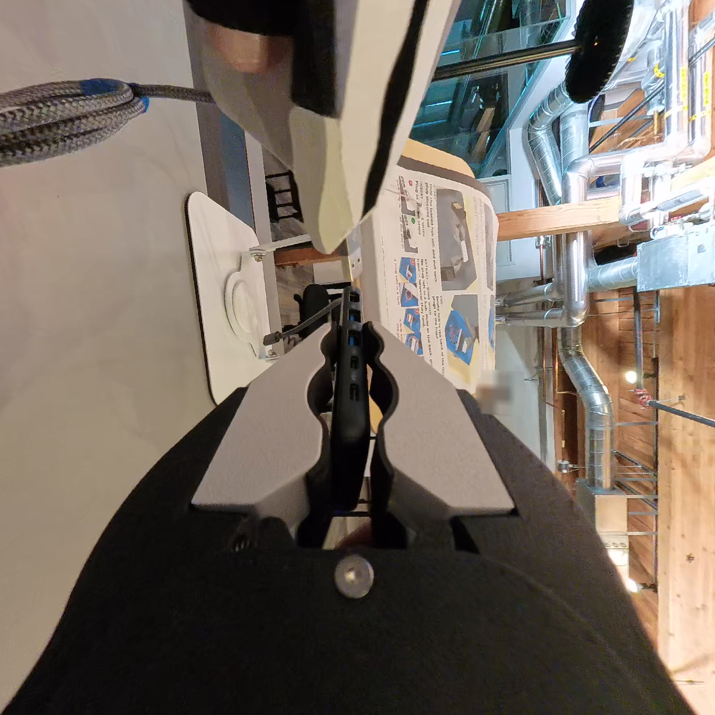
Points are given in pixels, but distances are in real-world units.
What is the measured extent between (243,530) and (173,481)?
20mm

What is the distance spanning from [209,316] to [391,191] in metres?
0.233

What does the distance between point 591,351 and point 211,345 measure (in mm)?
4401

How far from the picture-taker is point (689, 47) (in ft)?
6.923

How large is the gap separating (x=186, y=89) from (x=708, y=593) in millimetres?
4361

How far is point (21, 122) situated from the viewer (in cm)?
7.1

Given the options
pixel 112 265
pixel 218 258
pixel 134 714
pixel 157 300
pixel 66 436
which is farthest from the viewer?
pixel 218 258

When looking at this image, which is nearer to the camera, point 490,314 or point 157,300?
point 157,300

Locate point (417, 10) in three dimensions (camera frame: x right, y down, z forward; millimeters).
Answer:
(17, -99, 91)

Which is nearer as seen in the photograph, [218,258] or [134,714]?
[134,714]

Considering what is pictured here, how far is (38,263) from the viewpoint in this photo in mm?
170

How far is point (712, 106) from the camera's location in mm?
2338

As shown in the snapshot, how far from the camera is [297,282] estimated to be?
334.0cm

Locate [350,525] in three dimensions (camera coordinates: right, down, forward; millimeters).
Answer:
(-99, 2458, 4668)

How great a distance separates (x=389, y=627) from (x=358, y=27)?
0.113 m

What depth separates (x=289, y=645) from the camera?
0.139 feet

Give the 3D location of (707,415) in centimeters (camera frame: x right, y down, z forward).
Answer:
(270.2, 44.6, 250.4)

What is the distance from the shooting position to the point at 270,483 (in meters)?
0.067

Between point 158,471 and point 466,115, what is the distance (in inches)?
226.47

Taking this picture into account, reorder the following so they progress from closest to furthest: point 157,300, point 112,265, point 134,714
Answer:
point 134,714 < point 112,265 < point 157,300

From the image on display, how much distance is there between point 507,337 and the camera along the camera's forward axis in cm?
441.6

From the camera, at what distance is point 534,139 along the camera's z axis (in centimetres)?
312.2

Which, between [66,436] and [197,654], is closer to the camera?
[197,654]
